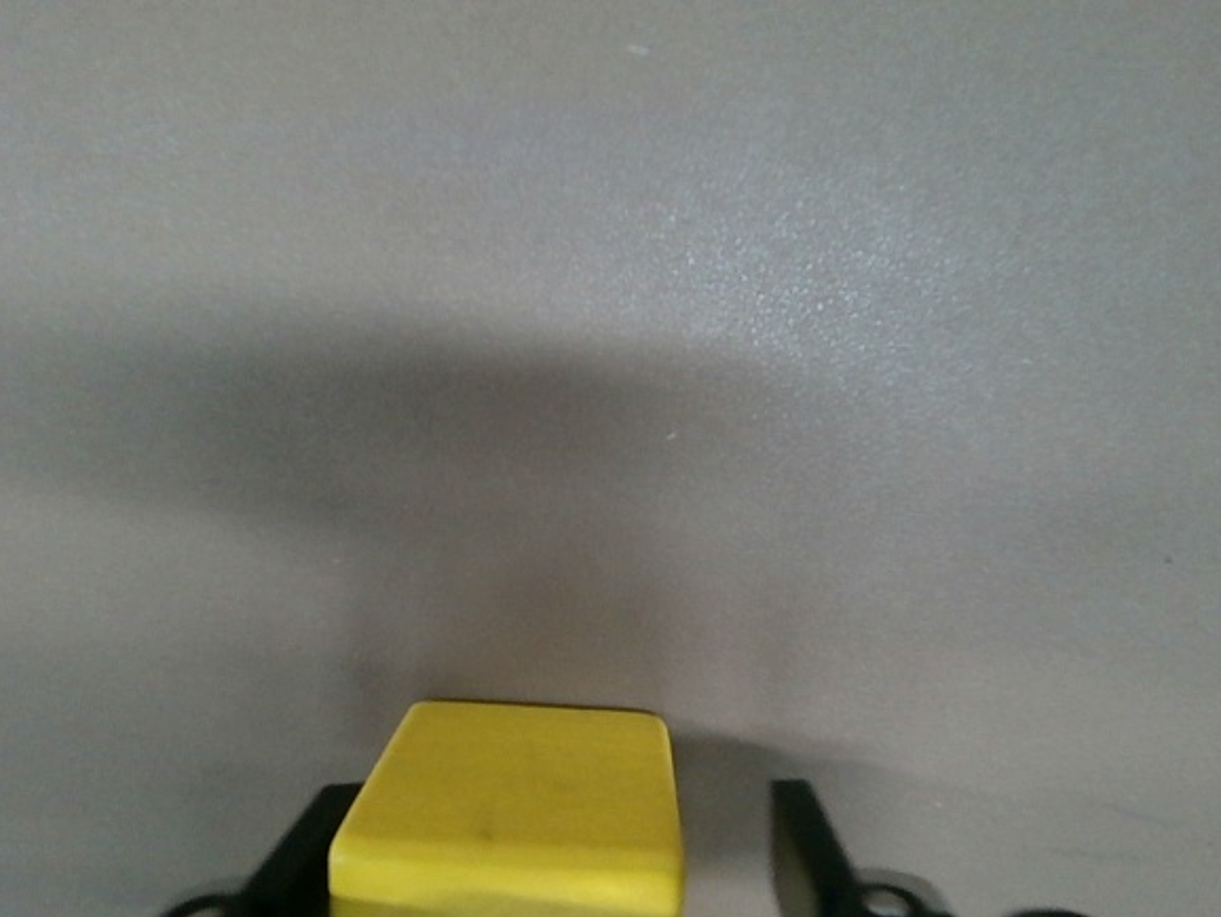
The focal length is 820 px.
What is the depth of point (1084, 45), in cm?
13.4
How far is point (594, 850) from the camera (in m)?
0.113
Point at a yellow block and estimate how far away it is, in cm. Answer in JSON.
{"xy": [505, 854], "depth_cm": 11.2}
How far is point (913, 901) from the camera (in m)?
0.108
